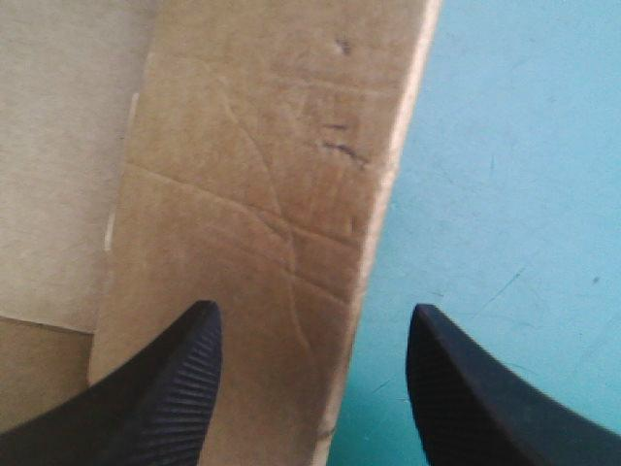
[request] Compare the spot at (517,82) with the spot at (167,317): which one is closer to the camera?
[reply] The spot at (167,317)
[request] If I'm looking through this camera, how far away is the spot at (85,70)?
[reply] Roughly 204 millimetres
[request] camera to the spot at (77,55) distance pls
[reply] Roughly 203 millimetres
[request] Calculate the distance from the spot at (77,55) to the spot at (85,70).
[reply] Roughly 7 millimetres
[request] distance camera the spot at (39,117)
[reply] Roughly 207 millimetres
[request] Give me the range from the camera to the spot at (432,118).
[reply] Roughly 211 millimetres
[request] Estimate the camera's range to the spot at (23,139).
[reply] Roughly 208 millimetres
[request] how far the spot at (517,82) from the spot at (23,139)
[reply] Roughly 214 millimetres
